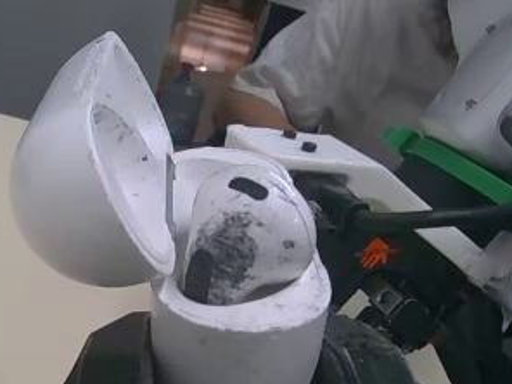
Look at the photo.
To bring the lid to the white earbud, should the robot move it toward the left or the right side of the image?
right
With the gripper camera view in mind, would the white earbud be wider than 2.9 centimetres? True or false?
false
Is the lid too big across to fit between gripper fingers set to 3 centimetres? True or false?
false
